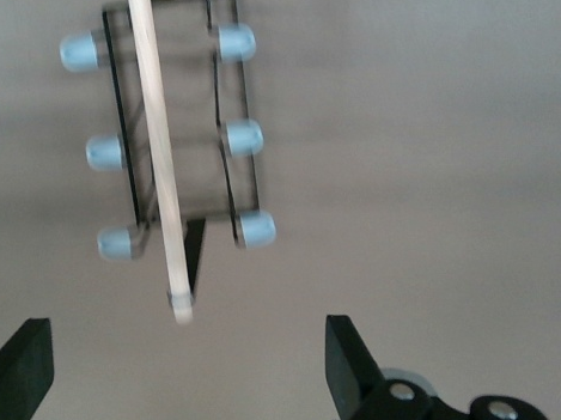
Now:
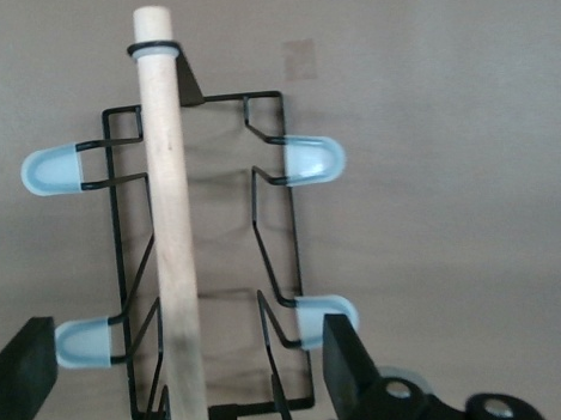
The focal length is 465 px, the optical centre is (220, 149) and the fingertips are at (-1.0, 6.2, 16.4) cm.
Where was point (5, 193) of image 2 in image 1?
[35, 72]
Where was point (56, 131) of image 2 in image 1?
[69, 22]
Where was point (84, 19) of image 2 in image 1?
out of view
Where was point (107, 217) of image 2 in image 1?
[110, 88]
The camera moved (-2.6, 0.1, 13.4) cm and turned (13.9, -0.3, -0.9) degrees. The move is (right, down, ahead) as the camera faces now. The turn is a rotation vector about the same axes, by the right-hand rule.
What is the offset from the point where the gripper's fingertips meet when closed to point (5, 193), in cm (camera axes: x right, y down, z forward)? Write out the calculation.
Match in image 1: (35, 72)
Lens distortion: small
Without the rotation = (35, 72) rotated by (-13.9, 0.3, 0.9) degrees = (40, 183)
Disparity in x = 40 - 5 = 35 px
Pixels from centre = 40 - 220 = -180 px
Depth = (focal length * move right - pixels from centre * move ahead) / disparity = (465 * (-2.6) - (-180) * 13.4) / 35 = (-1209 - (-2412)) / 35 = 1203 / 35 = 34.4 cm
Right of the camera = (x - centre x) * depth / focal length = (5 - 220) * 34.4 / 465 = -15.9 cm
Down from the camera = (y - centre y) * depth / focal length = (193 - 149) * 34.4 / 465 = 3.3 cm
Offset = (right, down, depth) - fingertips = (-15.9, 3.3, 34.4) - (-1.0, 6.2, 16.4) = (-14.9, -2.9, 18.0) cm
Between the fingers? no
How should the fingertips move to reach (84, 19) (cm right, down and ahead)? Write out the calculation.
Match in image 1: out of view, so can't triangulate
Estimated depth ~ 34.8 cm
Right of the camera = (x - centre x) * depth / focal length = (84 - 220) * 34.8 / 465 = -10.2 cm
Down from the camera = (y - centre y) * depth / focal length = (19 - 149) * 34.8 / 465 = -9.7 cm
Offset = (right, down, depth) - fingertips = (-10.2, -9.7, 34.8) - (-1.0, 6.2, 16.4) = (-9.2, -15.9, 18.4) cm
Between the fingers? no
